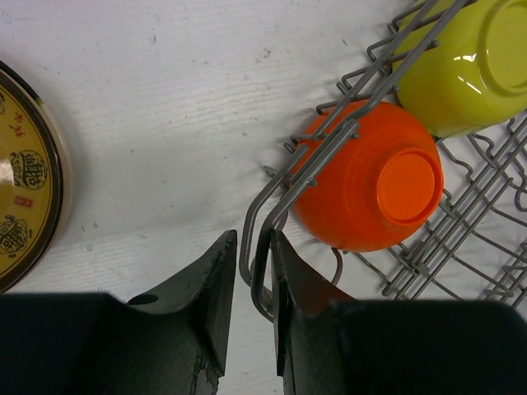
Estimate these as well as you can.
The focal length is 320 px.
[request] Could the gripper sweep through the whole left half of the photo and hit the part of the dish rack seen at (495, 176)?
Options: yes | no
[reply] no
[request] If this image were projected onto a see-through screen, is the yellow-brown patterned plate seen at (34, 158) on the right or left for viewers on the projector's side?
Options: left | right
[reply] left
